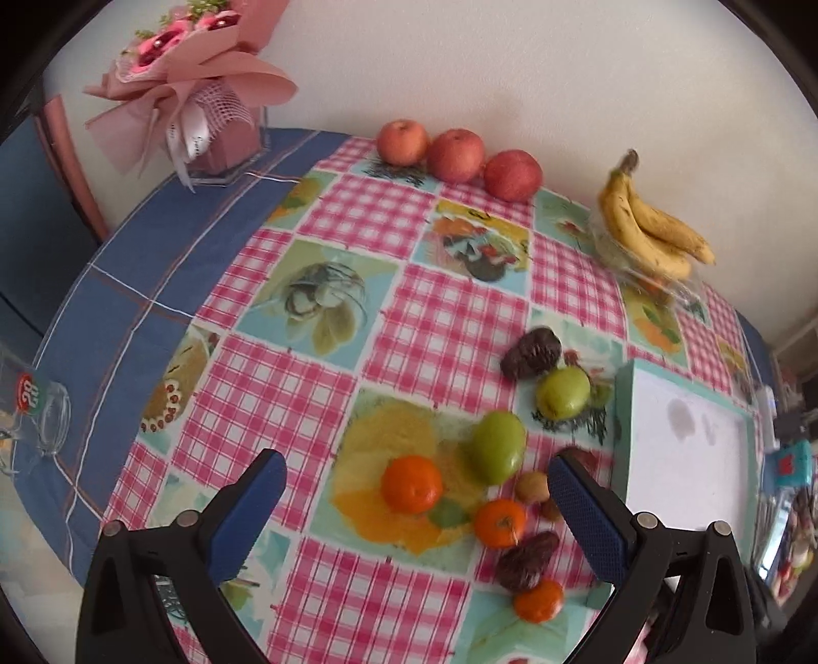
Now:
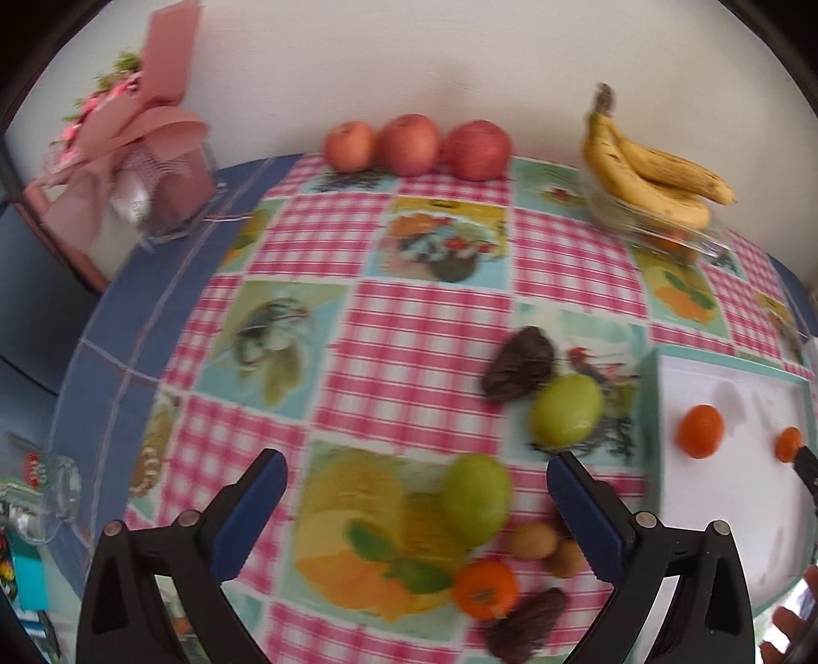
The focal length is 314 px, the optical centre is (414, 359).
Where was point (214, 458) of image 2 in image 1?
[253, 396]
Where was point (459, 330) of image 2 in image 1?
[486, 319]
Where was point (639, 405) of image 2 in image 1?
[612, 402]
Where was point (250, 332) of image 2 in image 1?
[302, 287]
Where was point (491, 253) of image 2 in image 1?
[514, 265]
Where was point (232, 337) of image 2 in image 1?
[281, 288]
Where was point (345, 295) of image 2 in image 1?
[395, 272]
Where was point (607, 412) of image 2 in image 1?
[589, 402]
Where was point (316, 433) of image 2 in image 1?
[363, 383]
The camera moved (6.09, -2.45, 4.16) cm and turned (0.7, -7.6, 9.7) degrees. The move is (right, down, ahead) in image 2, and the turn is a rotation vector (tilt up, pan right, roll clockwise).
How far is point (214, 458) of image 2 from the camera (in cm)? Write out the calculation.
Match in image 1: (253, 396)
Lens distortion: too large to triangulate
Estimated depth ≈ 19.0 cm
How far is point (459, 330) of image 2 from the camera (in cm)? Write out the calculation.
Match in image 1: (486, 319)
Lens distortion: small
Without the rotation = (486, 319) rotated by (-0.7, 7.6, -9.7) degrees = (523, 306)
Shift in x = 523 - 459 = 64 px
Pixels from centre = 523 - 414 = 109 px
Depth = (focal length × move right - pixels from centre × move ahead) / shift = (314 × 6.09 - 109 × 4.16) / 64 = (1912.26 - 453.44) / 64 = 1458.82 / 64 = 22.8 cm
